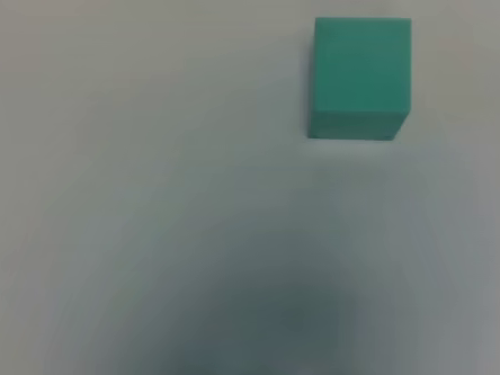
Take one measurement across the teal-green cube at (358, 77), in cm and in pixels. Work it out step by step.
Actual size ≈ 4.2 cm
Endpoints: (312, 77), (410, 79)
Size in the image = √((410 - 312)² + (79 - 77)²) = 98 px
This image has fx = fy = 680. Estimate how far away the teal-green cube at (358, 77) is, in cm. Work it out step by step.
Depth = focal length × actual size / size in the image = 680 × 4.2 / 98 = 29.1 cm
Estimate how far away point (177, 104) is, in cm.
33.6
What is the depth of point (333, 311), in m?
0.32
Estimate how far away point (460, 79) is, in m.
0.33
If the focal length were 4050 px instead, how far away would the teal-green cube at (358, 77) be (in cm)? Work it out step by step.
Depth = focal length × actual size / size in the image = 4050 × 4.2 / 98 = 173.6 cm
